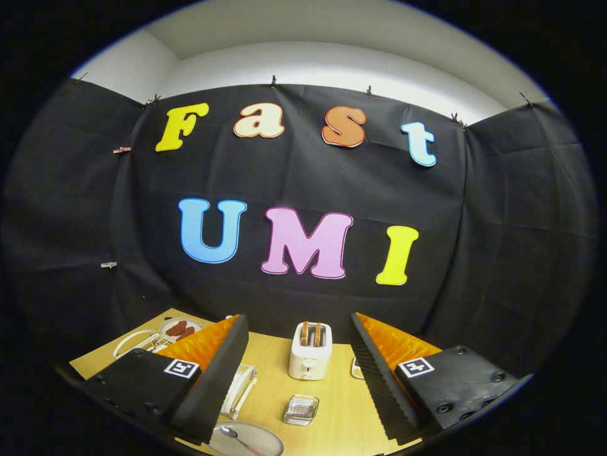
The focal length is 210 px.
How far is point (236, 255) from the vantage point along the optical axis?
2.740 feet

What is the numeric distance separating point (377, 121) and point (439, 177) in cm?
43.0

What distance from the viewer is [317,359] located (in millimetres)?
467

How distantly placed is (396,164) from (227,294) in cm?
102.0

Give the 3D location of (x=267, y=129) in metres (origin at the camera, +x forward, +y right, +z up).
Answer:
(0.828, -0.159, 0.510)

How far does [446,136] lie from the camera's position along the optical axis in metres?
0.833

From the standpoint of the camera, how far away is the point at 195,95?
0.817 m

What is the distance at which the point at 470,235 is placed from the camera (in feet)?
2.591

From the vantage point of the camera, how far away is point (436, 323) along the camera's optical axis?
805 millimetres

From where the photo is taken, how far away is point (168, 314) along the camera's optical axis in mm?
789

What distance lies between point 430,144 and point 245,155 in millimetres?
912

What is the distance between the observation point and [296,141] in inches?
32.28

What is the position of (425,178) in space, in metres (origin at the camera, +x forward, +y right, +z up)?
(0.836, 0.574, 0.272)

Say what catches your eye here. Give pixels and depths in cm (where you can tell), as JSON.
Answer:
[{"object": "white wire dish rack", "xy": [145, 342]}, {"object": "metal spoon", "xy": [234, 436]}, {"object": "light wooden table", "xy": [335, 405]}, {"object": "white toaster", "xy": [310, 351], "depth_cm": 49.0}, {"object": "round grey plate", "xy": [262, 443]}]

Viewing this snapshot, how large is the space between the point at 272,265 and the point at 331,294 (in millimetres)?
287
